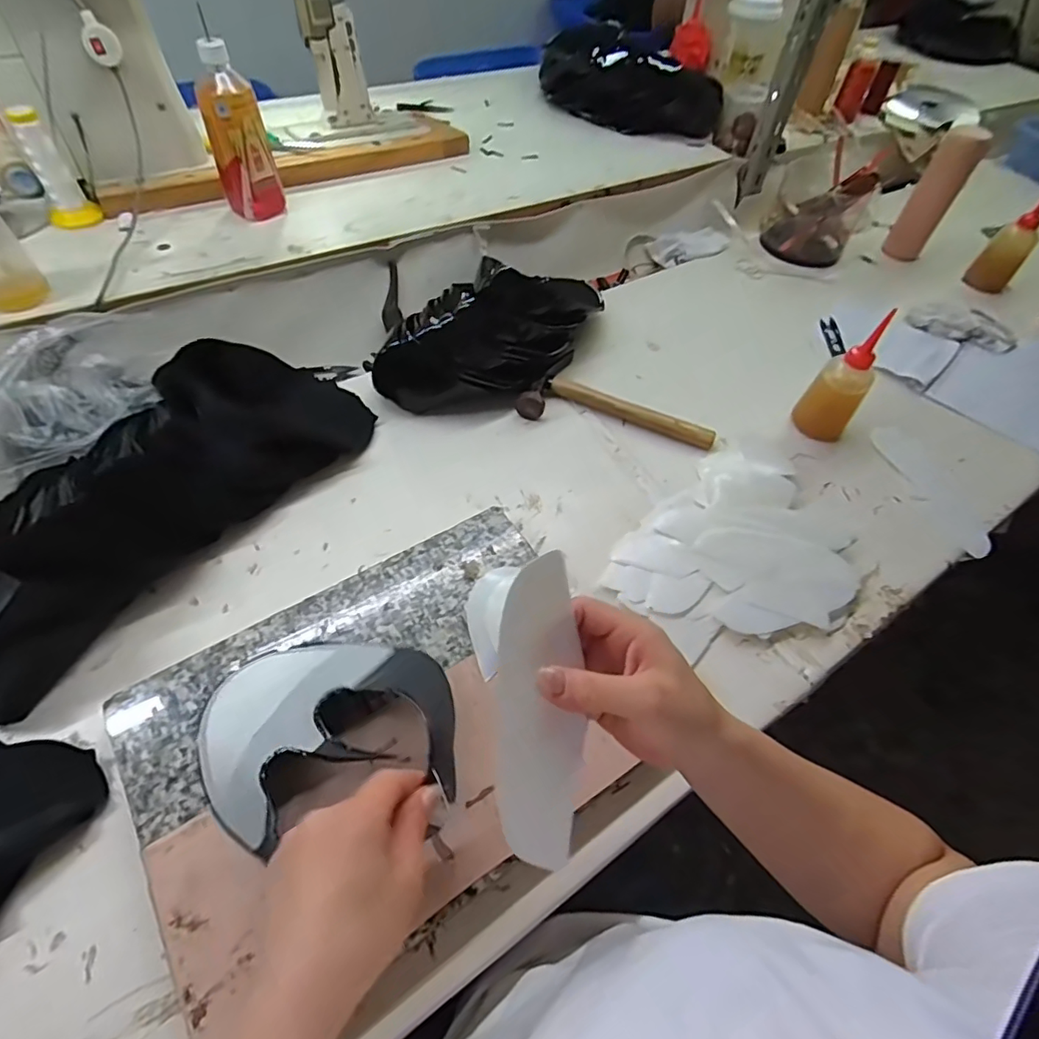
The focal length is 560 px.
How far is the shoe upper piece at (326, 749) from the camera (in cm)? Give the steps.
Edges: (198, 755), (455, 755)
Real span ≈ 19.3 cm
Apparent span = 455 − 198 = 257 px
Distance = focal length × real span / apparent span = 560 × 19.3 / 257 = 42.1 cm
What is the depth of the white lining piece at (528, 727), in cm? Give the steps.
Edges: (512, 567), (561, 868)
Real span ≈ 16.5 cm
Apparent span = √((561 − 512)² + (868 − 567)²) = 305 px
Distance = focal length × real span / apparent span = 560 × 16.5 / 305 = 30.3 cm
